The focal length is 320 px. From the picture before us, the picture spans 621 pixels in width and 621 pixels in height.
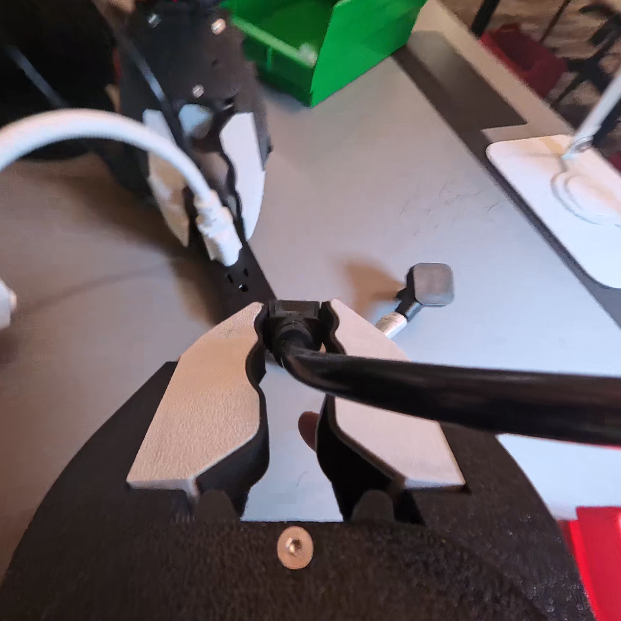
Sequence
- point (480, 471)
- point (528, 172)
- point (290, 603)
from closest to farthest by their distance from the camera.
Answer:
point (290, 603) → point (480, 471) → point (528, 172)

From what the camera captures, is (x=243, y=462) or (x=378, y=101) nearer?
(x=243, y=462)

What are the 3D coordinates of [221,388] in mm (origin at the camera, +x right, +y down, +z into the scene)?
(-23, 21, 81)

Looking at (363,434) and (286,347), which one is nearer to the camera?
(363,434)

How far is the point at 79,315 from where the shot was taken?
0.229 metres

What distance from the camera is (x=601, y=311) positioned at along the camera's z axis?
1.048 feet

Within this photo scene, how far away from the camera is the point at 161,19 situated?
20.0 centimetres

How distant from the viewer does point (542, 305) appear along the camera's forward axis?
0.311 m

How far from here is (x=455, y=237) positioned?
335 mm

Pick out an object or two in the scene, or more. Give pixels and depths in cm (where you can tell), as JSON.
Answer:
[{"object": "strip", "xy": [244, 280], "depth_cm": 23.7}, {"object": "black plug", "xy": [291, 315], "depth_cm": 12.2}, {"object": "black cord", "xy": [472, 386]}, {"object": "green bin", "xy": [334, 11], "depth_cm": 31.2}, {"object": "pale cord", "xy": [57, 126]}]

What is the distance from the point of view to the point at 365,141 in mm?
389

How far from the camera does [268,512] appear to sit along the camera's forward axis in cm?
19.2

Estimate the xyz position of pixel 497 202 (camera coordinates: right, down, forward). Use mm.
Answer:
(211, -122, 373)

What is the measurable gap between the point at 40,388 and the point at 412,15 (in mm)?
631

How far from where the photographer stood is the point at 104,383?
0.210 m

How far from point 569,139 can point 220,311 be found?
530mm

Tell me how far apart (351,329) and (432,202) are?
0.993 ft

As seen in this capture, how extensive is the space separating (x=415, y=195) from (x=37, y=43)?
1.233 feet
